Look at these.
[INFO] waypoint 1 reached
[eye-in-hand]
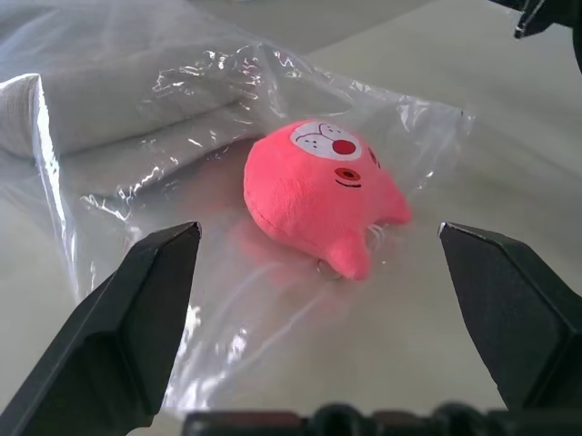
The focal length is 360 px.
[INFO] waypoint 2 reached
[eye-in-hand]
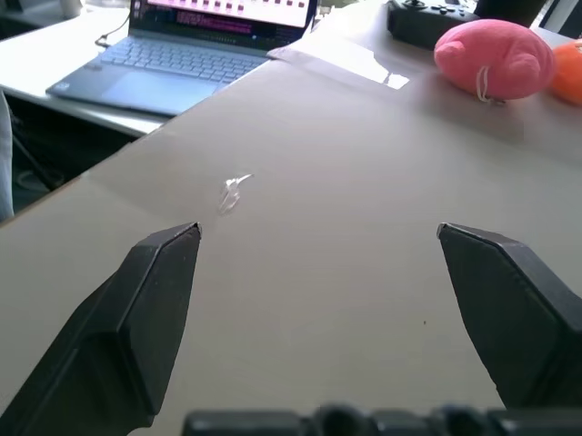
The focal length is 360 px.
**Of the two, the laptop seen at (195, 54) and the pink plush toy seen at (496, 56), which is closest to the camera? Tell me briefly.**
Looks like the pink plush toy.

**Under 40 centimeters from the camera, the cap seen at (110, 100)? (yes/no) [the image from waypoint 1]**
Yes.

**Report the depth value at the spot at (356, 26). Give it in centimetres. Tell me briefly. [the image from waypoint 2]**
Approximately 41.2 centimeters.

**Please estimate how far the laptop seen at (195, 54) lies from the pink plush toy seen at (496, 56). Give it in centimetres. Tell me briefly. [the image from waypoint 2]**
38.9 centimeters or so.

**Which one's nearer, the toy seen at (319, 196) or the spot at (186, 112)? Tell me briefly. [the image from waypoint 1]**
The toy seen at (319, 196) is the nearer one.

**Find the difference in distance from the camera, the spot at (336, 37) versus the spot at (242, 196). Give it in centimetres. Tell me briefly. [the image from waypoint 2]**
By about 18.9 centimeters.

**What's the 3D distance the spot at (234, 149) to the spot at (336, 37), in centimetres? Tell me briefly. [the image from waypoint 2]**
roughly 23.7 centimeters

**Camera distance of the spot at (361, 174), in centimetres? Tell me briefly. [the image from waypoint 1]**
The depth is 18.2 centimeters.

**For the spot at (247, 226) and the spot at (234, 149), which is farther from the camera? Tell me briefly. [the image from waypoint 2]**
The spot at (234, 149) is the more distant one.

